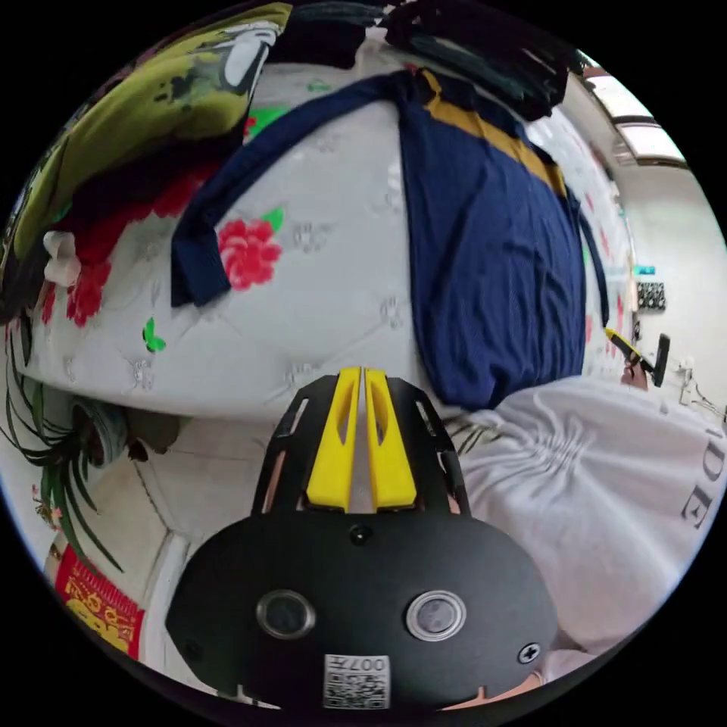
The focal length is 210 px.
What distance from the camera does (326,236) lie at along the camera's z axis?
6.89 inches

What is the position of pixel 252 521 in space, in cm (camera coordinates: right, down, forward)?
(-3.2, 4.3, 4.6)

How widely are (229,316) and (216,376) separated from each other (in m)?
0.057

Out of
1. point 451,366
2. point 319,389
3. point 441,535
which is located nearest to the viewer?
point 441,535

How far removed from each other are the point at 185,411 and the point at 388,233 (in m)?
0.276

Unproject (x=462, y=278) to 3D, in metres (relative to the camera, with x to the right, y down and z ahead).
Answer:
(0.111, -0.104, 0.216)

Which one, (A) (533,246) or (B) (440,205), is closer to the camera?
(B) (440,205)

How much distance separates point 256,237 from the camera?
158 mm

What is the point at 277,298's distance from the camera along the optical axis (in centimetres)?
17.3

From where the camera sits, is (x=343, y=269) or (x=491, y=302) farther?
(x=491, y=302)

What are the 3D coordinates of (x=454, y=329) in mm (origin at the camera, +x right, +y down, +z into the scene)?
(98, -43, 220)

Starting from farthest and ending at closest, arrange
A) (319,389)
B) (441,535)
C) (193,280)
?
(193,280) > (319,389) > (441,535)

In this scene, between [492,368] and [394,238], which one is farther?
[492,368]

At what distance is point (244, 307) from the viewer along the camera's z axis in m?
0.165

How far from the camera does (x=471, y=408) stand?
0.793ft

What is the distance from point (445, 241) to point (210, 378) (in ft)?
0.926

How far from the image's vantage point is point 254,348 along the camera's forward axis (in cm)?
17.3

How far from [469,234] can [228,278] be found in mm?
266

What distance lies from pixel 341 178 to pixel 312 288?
12.6cm

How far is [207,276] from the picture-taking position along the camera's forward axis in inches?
5.49

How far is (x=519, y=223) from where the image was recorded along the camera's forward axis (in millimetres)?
231

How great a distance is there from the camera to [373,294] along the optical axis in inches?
7.69

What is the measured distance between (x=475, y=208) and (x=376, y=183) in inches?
5.26
